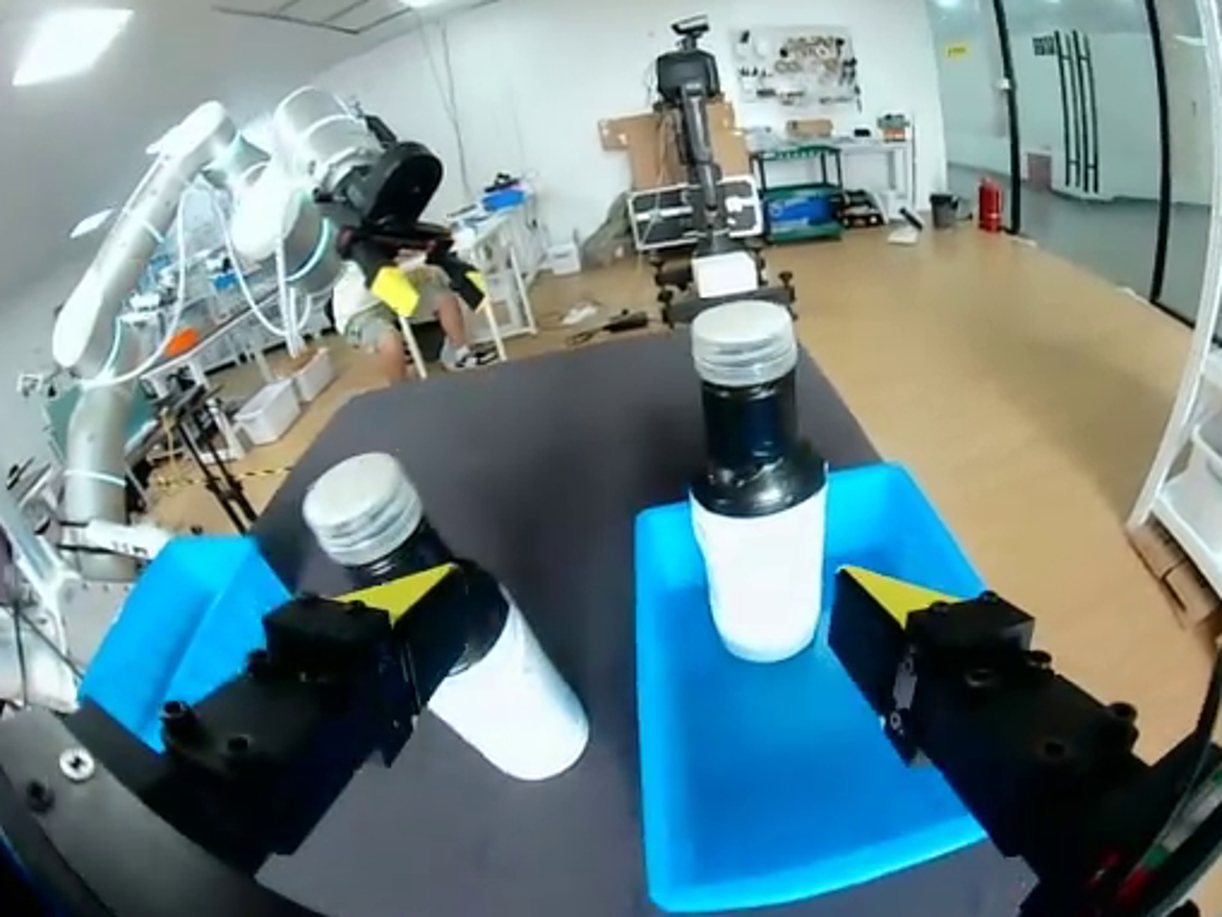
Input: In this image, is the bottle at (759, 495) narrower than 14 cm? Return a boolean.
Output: true
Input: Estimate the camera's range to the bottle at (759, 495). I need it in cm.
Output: 20.7 cm
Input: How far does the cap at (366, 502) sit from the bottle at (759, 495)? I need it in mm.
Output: 150 mm
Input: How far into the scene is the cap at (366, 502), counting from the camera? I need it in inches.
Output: 5.4 in
